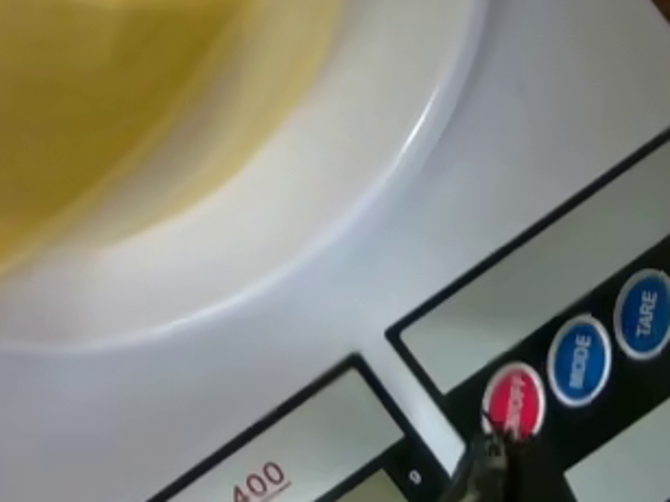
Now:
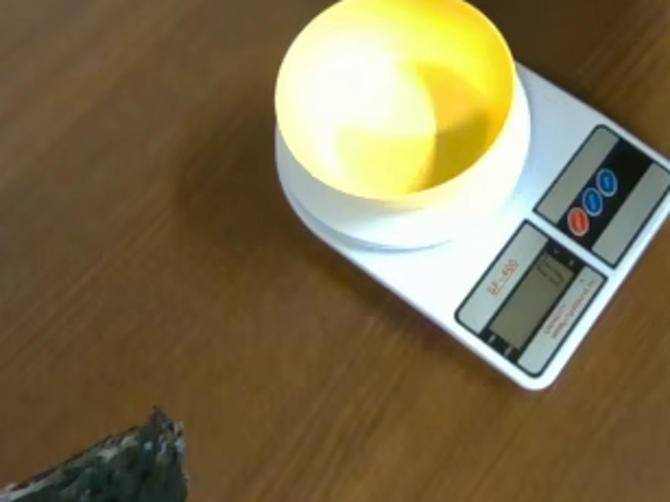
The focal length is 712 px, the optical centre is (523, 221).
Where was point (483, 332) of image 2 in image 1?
out of view
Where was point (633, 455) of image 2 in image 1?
out of view
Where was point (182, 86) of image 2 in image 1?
out of view
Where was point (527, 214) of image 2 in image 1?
[365, 340]
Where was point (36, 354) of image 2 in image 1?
out of view
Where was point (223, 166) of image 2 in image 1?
out of view
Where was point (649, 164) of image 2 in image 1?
out of view
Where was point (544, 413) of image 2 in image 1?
out of view
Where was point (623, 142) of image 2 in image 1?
out of view
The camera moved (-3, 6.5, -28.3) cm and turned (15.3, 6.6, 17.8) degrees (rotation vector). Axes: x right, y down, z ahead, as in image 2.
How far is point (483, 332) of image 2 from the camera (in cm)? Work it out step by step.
Match in image 1: out of view, so can't triangulate
Estimated depth ≈ 37.3 cm
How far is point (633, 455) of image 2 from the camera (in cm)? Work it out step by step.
Match in image 1: out of view, so can't triangulate
Estimated depth ≈ 37.0 cm
